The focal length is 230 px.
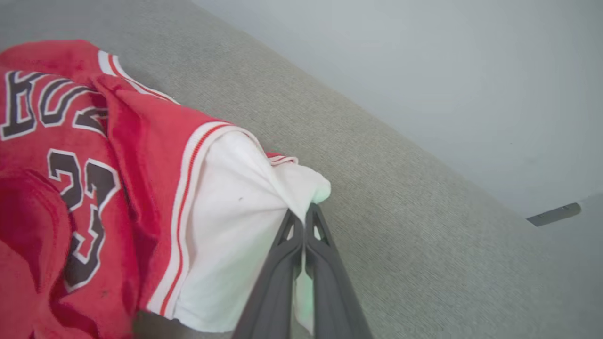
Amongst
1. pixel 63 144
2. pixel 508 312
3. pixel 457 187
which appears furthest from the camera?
pixel 457 187

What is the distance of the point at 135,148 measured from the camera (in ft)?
0.55

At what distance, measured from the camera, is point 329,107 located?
0.30 meters

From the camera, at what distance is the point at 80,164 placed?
6.37 inches

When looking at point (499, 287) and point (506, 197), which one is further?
point (506, 197)

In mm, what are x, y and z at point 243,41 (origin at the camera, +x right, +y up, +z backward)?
(-86, 192, -347)

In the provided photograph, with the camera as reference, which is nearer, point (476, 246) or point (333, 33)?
point (476, 246)

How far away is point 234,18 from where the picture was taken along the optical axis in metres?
0.54

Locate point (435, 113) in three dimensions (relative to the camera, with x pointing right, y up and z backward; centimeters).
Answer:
(23.8, 10.0, -41.4)

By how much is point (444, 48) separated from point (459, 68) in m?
0.04

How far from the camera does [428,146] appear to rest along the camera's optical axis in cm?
47.0

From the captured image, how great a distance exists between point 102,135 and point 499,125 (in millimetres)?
501

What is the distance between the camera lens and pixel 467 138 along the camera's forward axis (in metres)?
0.41

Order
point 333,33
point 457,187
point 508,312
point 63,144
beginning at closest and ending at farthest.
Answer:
point 63,144, point 508,312, point 457,187, point 333,33

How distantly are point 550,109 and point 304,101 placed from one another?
338 mm

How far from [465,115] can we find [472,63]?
8.9 cm

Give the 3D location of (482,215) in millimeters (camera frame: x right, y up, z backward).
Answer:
(203, -52, -258)

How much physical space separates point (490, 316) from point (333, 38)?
45.1cm

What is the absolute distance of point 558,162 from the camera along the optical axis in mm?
343

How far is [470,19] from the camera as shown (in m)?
0.29

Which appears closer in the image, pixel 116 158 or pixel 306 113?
pixel 116 158

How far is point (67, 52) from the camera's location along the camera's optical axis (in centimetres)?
20.8

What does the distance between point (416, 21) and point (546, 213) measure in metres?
0.45
